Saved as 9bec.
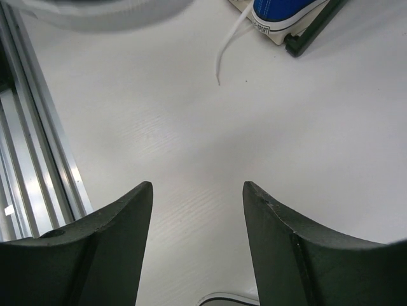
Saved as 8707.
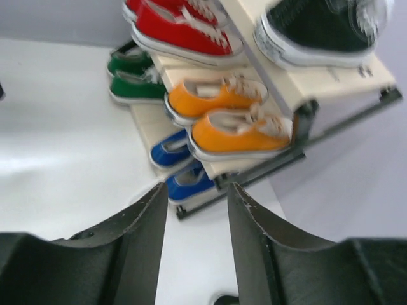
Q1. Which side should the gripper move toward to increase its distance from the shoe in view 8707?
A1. left

